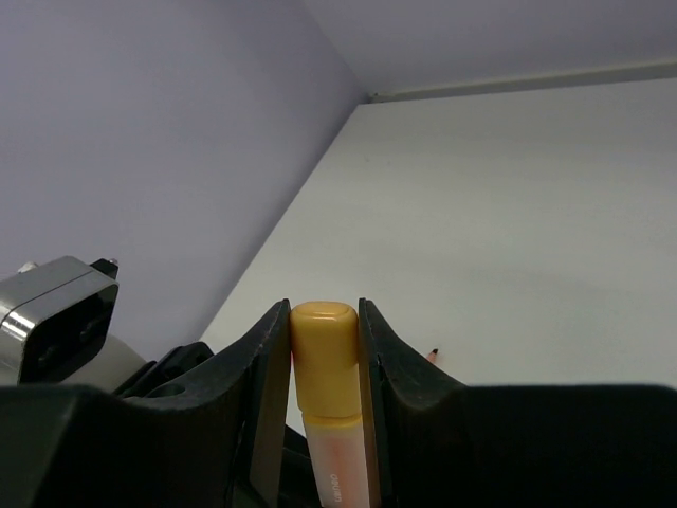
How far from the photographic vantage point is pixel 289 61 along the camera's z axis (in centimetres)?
70.8

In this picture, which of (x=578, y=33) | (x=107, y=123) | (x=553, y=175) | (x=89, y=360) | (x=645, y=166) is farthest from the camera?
(x=107, y=123)

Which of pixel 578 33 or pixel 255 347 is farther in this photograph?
pixel 578 33

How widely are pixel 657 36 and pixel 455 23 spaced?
245mm

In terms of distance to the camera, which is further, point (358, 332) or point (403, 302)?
point (403, 302)

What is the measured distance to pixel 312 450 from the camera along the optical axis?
6.11 inches

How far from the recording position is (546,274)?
39.7cm

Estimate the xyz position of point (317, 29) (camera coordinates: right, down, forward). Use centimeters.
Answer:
(-4.0, -39.8, 72.5)

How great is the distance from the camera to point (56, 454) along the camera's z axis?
0.032 meters

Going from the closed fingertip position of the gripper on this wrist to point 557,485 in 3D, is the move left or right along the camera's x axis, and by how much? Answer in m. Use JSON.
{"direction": "right", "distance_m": 0.021}

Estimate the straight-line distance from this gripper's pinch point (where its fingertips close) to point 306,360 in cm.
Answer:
1.9

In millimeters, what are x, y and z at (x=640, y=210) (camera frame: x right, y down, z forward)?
(273, -43, 376)

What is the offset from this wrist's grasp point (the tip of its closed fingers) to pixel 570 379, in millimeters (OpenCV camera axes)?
(192, 80, 188)

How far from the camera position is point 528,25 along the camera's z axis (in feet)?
1.728

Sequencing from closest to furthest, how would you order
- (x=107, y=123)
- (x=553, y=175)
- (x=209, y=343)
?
(x=553, y=175) → (x=107, y=123) → (x=209, y=343)

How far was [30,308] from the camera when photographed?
127 mm

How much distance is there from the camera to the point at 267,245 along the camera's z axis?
0.728m

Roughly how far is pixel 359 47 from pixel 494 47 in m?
0.253

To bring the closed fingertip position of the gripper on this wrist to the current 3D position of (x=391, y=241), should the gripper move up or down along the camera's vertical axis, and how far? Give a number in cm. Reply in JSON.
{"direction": "up", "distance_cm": 3.9}

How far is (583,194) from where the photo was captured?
41.8 centimetres

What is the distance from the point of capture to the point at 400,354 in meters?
0.096

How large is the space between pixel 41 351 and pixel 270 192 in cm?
63.5

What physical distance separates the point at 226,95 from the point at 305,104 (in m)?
0.146

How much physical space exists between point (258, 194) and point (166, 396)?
0.689 meters

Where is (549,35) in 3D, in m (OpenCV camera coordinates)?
(0.264, -0.280, 0.522)

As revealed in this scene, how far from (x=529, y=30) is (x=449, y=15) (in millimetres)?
114

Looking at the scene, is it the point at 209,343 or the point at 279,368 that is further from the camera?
the point at 209,343
